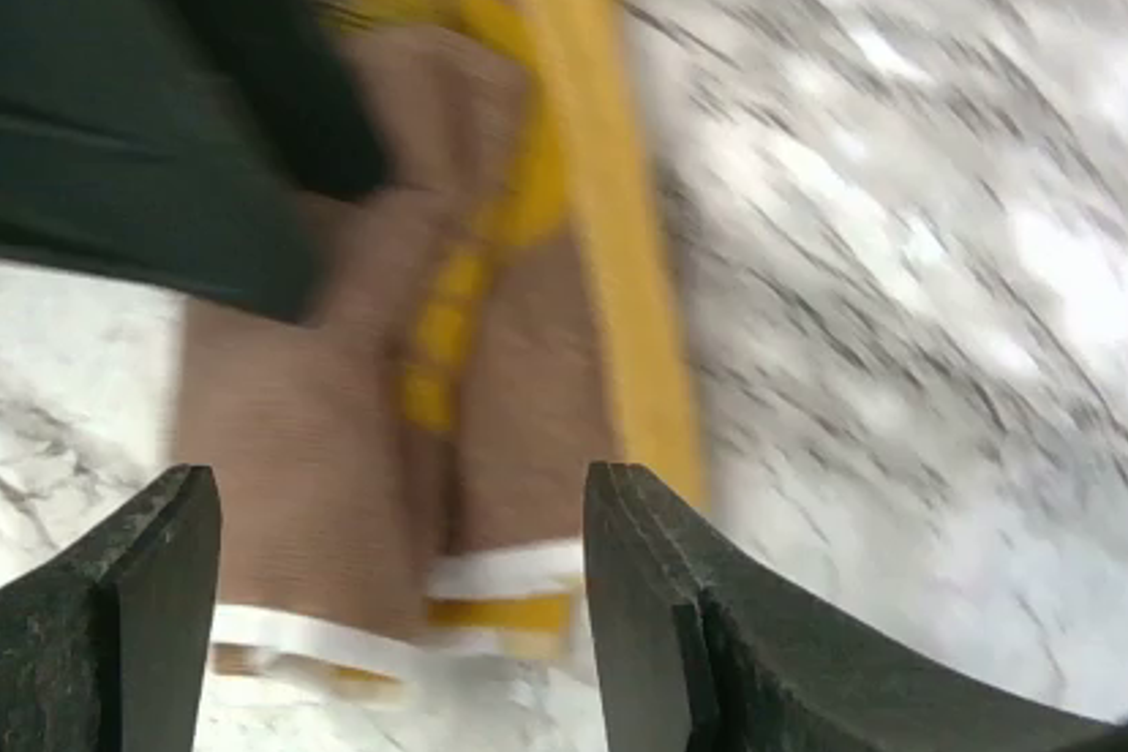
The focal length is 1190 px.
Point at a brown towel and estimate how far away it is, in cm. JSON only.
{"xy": [292, 412], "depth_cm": 22.0}
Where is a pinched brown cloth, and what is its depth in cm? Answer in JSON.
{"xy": [396, 426], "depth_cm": 23.1}
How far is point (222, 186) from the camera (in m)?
0.193
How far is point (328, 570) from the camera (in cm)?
21.2
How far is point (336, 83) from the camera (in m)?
0.235
